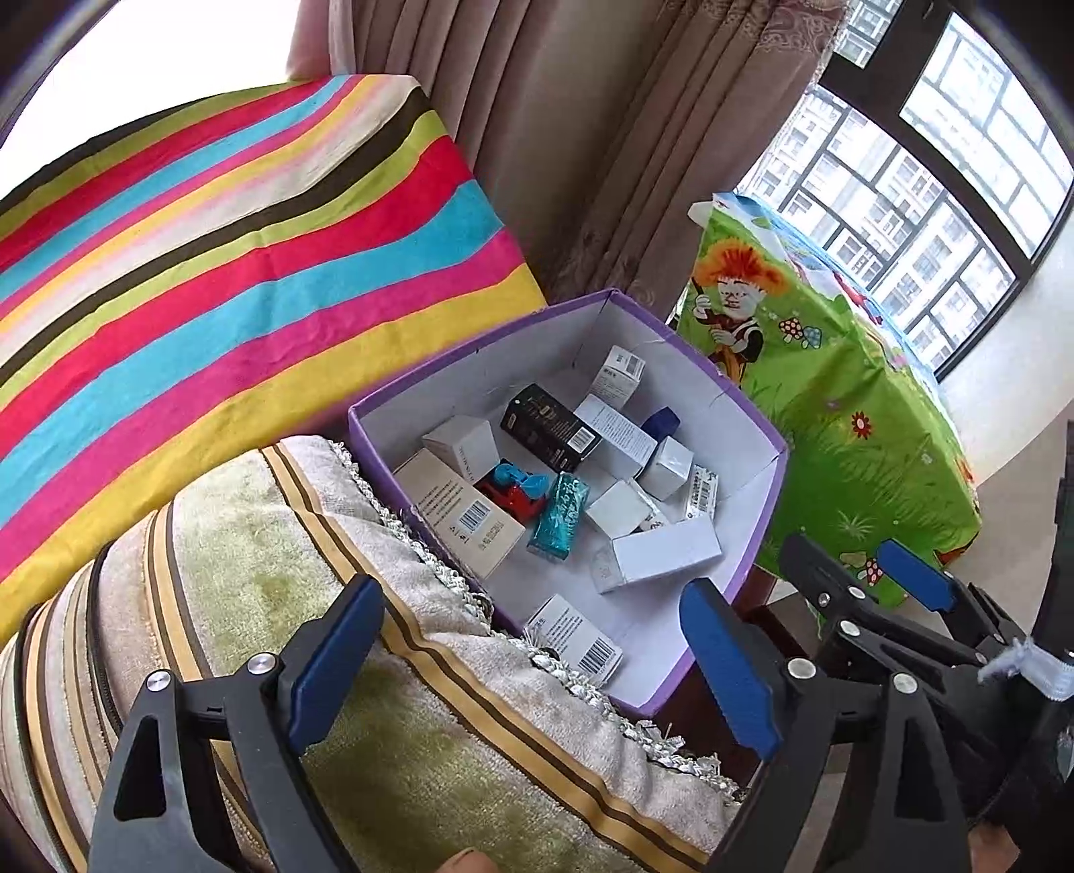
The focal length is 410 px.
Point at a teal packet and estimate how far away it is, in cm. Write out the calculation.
Position in the image: (560, 514)
Edges: (545, 556), (577, 478)
Span in pixels = sqrt((577 - 545)**2 + (556 - 478)**2) = 84 px
Actual span ~ 7.1 cm
Depth = focal length * actual span / span in pixels = 410 * 7.1 / 84 = 34.7 cm
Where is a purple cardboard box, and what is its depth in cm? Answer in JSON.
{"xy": [764, 430], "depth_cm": 35.5}
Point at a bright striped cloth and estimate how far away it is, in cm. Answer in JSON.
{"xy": [234, 268], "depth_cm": 26.2}
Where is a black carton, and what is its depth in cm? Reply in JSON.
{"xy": [550, 427], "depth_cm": 35.6}
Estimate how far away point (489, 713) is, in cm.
9.7
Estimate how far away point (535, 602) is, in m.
0.307
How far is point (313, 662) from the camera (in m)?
0.070
